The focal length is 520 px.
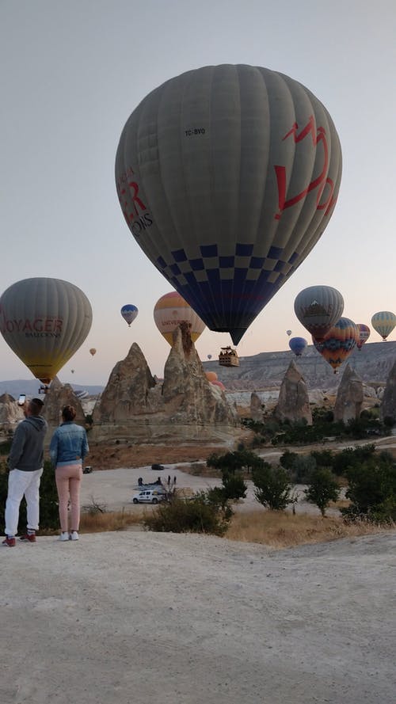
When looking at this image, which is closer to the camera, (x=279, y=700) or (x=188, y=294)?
(x=279, y=700)

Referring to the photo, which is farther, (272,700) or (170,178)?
(170,178)

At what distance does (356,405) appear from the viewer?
59.6 m

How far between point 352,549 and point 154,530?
4.35 m

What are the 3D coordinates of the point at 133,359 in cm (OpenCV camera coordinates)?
(-692, 76, 5600)

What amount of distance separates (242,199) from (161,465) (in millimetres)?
23403

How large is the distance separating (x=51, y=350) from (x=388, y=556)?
47.2 meters

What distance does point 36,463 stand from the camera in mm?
7398

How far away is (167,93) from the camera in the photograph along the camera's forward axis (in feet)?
81.7

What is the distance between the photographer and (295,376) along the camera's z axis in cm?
6750

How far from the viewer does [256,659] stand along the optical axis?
3.97 m

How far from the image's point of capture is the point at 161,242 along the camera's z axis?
25328 mm

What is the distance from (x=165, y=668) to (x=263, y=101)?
24491mm

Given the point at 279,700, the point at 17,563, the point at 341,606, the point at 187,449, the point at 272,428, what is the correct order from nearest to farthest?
the point at 279,700
the point at 341,606
the point at 17,563
the point at 187,449
the point at 272,428

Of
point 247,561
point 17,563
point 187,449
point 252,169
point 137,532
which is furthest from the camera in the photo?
point 187,449

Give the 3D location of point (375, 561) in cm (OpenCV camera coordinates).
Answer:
(226, 266, 665)

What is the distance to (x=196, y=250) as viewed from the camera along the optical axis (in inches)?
967

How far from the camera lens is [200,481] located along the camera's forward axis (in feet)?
106

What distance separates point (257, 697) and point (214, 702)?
0.99 feet

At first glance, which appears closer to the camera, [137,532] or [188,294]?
[137,532]

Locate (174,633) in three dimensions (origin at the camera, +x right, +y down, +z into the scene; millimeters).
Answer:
(-195, 2357, 4363)

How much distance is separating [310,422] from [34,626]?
63.6 meters

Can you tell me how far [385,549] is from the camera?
7.32m
